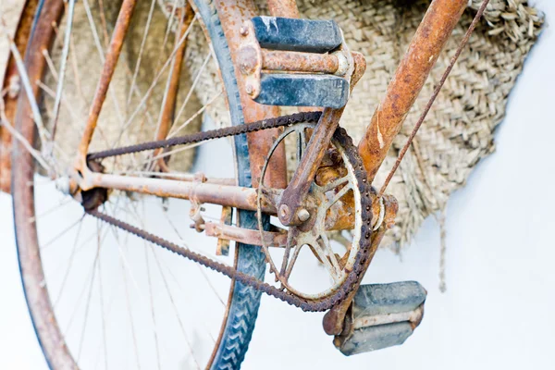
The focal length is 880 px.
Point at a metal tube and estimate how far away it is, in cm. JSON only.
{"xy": [182, 191], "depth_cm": 109.5}
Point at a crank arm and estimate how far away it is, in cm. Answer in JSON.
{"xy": [313, 157], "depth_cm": 90.1}
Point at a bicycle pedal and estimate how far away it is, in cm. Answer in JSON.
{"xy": [294, 62], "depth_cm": 82.7}
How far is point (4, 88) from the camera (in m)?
1.582
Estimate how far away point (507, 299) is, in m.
1.159
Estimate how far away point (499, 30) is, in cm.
108.2
